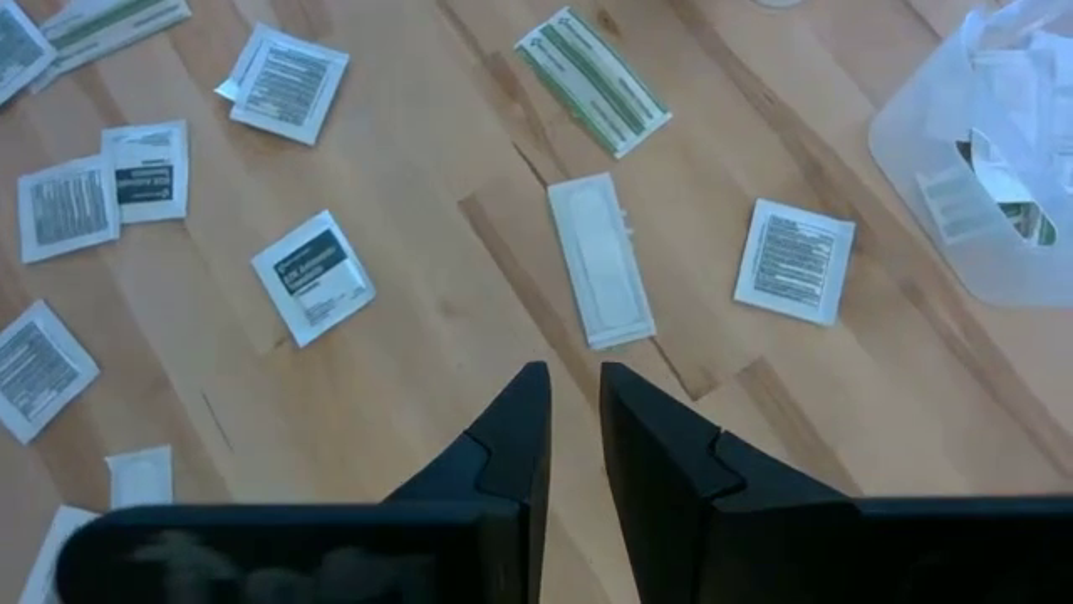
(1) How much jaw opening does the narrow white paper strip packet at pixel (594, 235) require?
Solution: 1.3 inches.
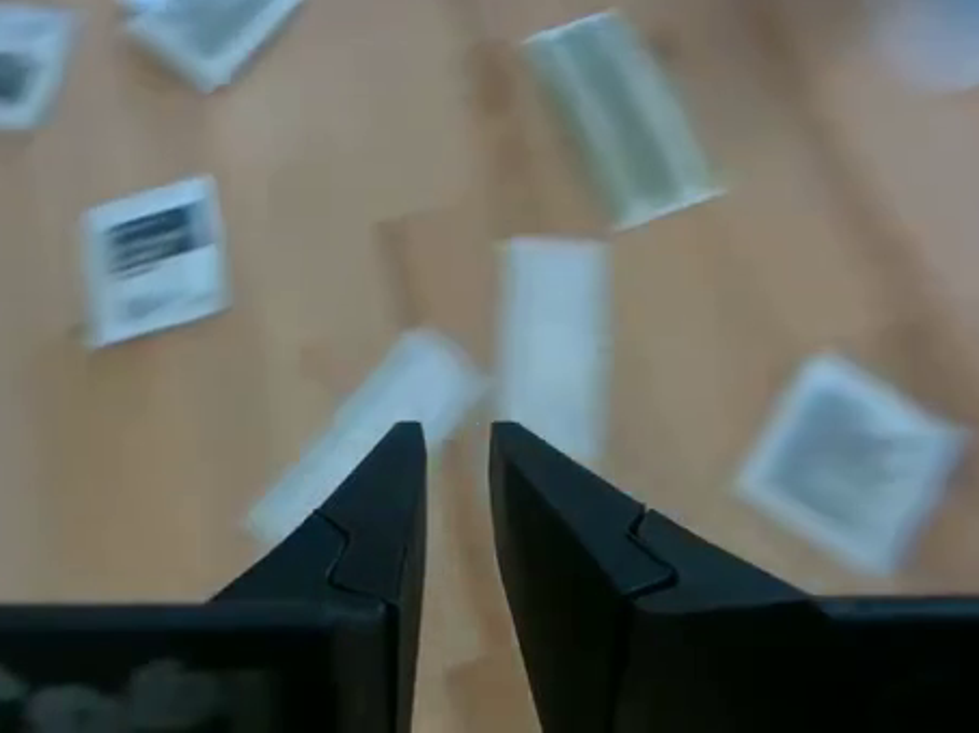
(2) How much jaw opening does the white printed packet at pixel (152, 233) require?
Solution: 2.1 inches.
